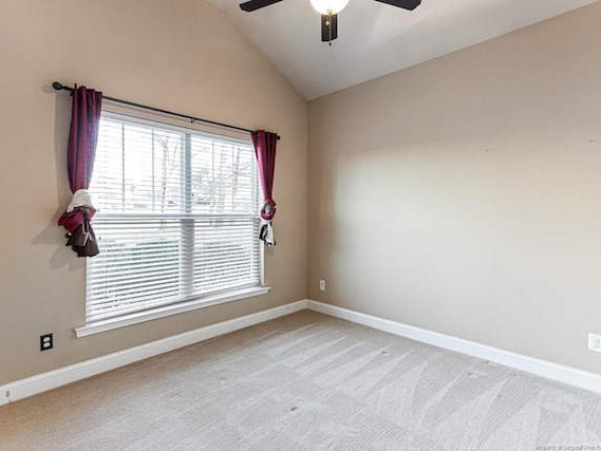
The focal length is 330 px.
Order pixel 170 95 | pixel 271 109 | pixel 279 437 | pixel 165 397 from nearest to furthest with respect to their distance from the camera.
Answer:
pixel 279 437, pixel 165 397, pixel 170 95, pixel 271 109

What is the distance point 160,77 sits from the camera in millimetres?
2956

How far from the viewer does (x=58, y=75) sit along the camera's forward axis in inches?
96.3

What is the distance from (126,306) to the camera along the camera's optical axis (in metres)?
2.83

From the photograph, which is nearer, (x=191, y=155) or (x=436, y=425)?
(x=436, y=425)

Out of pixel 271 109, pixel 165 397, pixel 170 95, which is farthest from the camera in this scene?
pixel 271 109

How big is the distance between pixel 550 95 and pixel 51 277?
3.99 metres

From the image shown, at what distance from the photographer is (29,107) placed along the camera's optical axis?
2325 mm

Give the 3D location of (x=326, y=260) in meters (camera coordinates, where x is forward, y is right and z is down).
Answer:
(4.13, 0.34, 0.44)

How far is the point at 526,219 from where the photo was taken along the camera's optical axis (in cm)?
258

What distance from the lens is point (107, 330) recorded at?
2.69 m

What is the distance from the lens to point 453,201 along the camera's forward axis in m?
3.00

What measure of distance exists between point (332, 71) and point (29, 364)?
379 cm

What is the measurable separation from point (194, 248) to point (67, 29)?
1.99m

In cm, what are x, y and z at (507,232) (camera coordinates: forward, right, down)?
(269, 174, 6)

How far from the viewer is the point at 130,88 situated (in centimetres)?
278

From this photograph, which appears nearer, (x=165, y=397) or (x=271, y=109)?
(x=165, y=397)

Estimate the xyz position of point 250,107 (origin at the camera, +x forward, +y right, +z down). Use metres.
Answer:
(3.66, -0.55, -1.32)

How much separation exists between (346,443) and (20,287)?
239cm

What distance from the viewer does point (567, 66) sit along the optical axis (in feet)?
7.80

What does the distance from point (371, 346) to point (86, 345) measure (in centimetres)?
241

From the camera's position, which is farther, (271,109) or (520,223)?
(271,109)

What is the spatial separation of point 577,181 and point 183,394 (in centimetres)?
325
